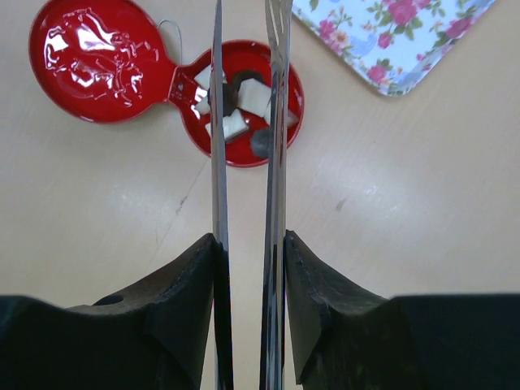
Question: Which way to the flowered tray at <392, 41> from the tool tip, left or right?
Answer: Pretty sure it's right.

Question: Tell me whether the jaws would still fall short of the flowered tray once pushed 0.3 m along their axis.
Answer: No

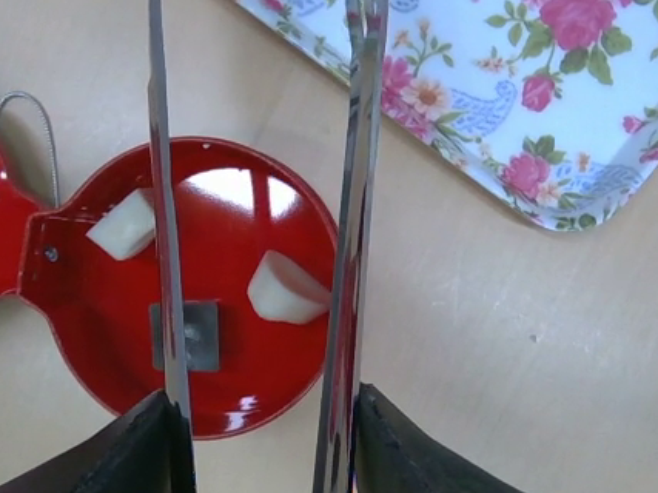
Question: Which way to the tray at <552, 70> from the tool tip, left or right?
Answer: Pretty sure it's right.

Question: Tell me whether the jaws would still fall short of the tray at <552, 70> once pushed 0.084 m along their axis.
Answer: Yes

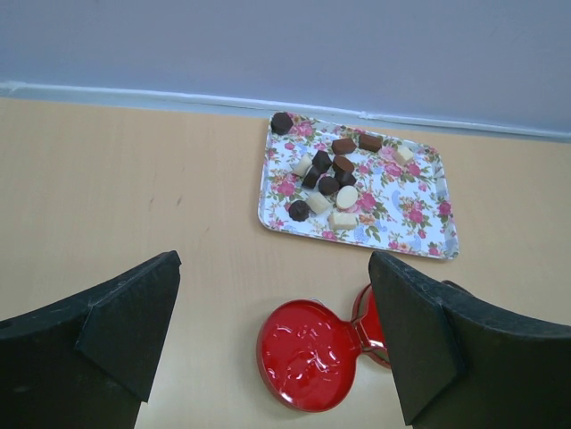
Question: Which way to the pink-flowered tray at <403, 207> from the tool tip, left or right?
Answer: Pretty sure it's right.

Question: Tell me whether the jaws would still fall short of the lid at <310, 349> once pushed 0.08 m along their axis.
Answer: No

